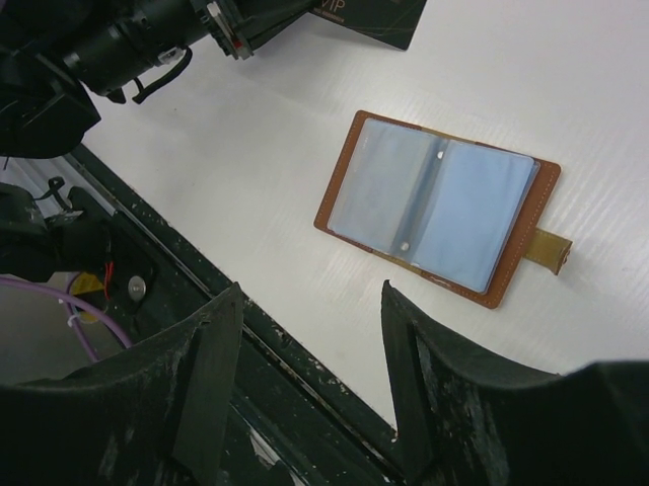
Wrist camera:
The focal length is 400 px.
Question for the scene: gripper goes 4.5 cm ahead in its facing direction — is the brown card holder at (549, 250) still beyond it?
yes
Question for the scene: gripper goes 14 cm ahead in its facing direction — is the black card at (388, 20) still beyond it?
yes
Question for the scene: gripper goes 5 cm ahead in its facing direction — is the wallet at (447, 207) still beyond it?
yes
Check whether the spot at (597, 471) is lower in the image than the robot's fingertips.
Yes.
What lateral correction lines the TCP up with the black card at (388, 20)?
Probably 2.3 in to the right.
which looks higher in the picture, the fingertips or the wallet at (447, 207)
In the picture, the wallet at (447, 207) appears higher than the fingertips.
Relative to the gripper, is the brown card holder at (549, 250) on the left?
no
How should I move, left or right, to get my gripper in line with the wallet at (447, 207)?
Looks like right.
